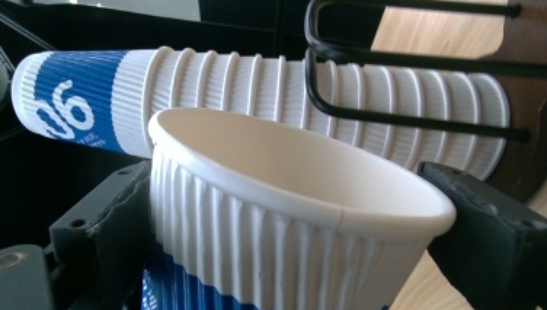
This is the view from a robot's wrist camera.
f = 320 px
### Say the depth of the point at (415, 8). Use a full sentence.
The point at (415, 8) sits 0.188 meters from the camera.

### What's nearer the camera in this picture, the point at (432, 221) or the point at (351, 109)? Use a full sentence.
Looking at the point at (432, 221) and the point at (351, 109), what sits nearer the lens is the point at (432, 221).

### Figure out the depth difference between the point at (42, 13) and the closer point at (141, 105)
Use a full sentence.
With the point at (141, 105) set to zero depth, the point at (42, 13) sits at 1.065 meters.

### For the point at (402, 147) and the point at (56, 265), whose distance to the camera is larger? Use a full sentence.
Looking at the point at (402, 147) and the point at (56, 265), the one further back is the point at (402, 147).

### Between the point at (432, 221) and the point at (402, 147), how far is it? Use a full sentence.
The distance from the point at (402, 147) to the point at (432, 221) is 0.134 meters.

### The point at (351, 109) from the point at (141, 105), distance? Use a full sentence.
The Euclidean distance from the point at (351, 109) to the point at (141, 105) measures 0.118 meters.

